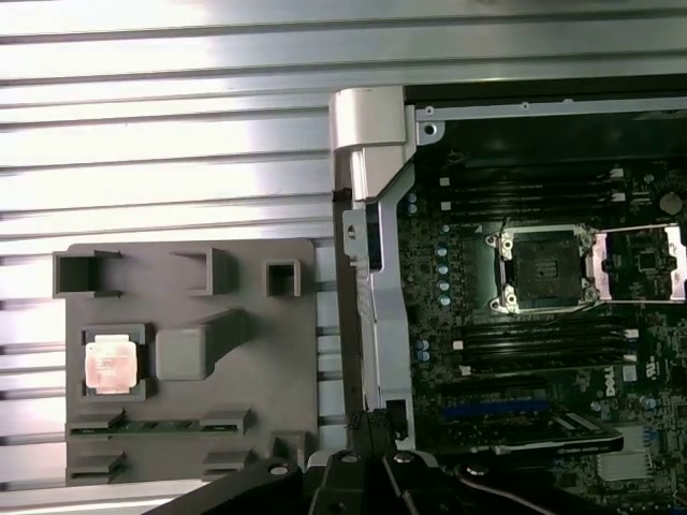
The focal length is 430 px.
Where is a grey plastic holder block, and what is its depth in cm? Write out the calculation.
Location: (189, 349)
Opposite edges: (195, 323), (209, 375)
Apparent span = √((209 − 195)² + (375 − 323)²) = 54 px
Actual span ≈ 3.0 cm
Depth = focal length × actual span / apparent span = 430 × 3.0 / 54 = 23.9 cm
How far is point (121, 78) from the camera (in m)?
0.381
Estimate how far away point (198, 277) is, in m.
0.371
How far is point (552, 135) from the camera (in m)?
0.268
